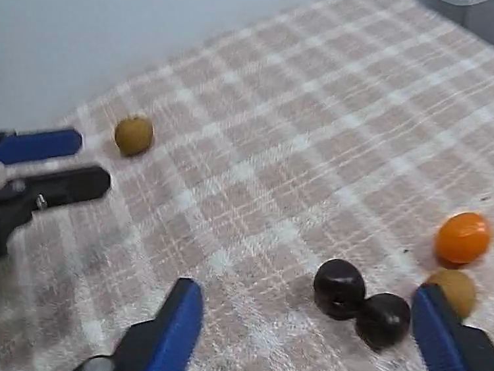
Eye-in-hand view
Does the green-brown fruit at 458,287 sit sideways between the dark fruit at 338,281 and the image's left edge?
no

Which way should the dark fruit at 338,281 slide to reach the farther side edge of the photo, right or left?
left

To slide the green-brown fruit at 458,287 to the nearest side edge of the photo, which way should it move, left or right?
right

